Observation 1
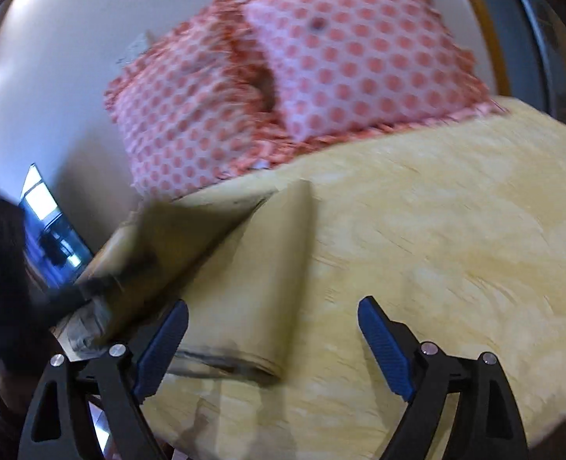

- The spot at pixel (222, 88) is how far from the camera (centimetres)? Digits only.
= 42.4
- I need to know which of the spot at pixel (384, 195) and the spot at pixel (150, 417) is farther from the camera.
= spot at pixel (384, 195)
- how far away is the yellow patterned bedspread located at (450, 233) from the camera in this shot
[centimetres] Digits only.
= 14.3
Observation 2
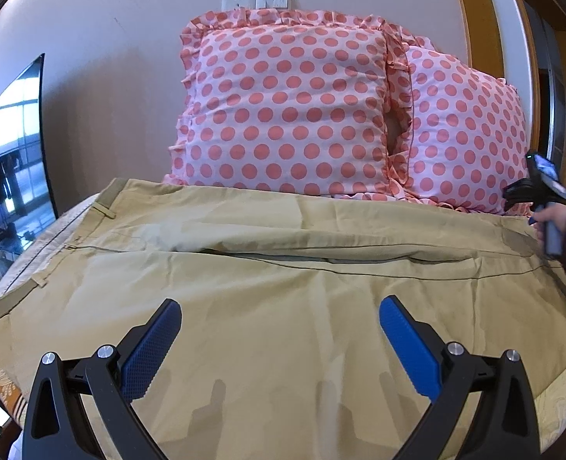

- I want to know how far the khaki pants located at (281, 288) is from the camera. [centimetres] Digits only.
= 20.4
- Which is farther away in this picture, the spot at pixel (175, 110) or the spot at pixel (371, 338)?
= spot at pixel (175, 110)
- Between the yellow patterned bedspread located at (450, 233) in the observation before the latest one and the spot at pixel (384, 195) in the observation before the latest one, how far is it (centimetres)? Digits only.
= 8.2
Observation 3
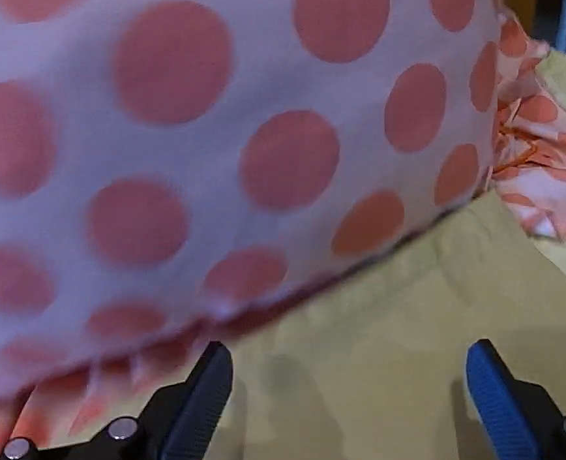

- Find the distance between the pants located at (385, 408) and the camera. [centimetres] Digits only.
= 12.0
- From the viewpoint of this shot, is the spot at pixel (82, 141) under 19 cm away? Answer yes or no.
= yes
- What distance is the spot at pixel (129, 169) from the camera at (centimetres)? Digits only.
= 9.6
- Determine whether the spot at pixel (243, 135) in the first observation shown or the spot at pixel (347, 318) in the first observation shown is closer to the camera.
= spot at pixel (347, 318) in the first observation shown
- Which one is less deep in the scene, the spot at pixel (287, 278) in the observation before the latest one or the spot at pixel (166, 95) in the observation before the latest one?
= spot at pixel (287, 278) in the observation before the latest one
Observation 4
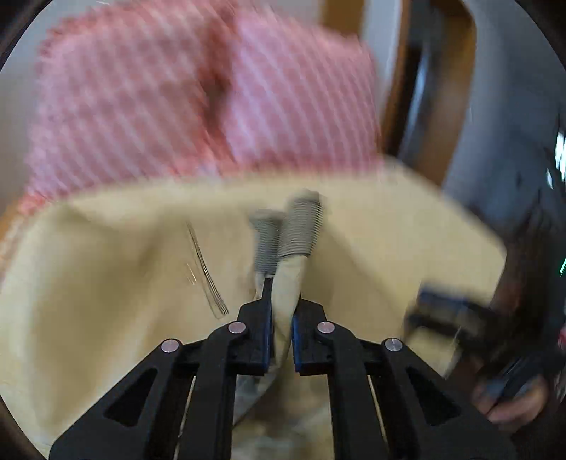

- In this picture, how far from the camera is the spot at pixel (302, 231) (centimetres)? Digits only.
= 10.9
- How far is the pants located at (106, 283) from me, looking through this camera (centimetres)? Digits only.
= 15.1
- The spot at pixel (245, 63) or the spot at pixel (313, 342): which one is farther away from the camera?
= spot at pixel (245, 63)
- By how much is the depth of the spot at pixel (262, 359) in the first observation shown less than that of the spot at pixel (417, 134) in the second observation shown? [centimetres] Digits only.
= 30.1
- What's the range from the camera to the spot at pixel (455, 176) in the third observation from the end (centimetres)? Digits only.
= 36.8
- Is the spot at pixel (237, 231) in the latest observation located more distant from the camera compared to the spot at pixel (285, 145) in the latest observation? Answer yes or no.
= no
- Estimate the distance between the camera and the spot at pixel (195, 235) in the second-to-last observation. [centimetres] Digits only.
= 11.3
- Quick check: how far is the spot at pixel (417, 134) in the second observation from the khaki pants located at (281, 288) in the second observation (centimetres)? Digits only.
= 43.2
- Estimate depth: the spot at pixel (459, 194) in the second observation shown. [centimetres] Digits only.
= 37.7
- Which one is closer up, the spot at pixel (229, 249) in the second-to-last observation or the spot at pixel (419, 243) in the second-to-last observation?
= spot at pixel (229, 249) in the second-to-last observation
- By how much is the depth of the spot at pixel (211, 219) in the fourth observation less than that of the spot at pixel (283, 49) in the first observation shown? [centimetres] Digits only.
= 9.4
